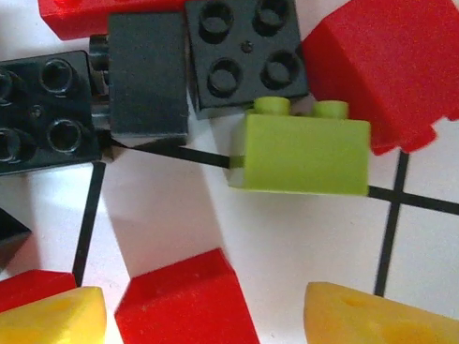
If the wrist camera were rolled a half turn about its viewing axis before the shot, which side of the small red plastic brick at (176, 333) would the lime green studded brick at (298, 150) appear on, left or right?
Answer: left
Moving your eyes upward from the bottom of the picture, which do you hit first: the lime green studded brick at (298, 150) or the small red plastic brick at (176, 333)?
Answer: the small red plastic brick
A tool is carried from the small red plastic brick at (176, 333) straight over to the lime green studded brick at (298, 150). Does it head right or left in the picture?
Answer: right
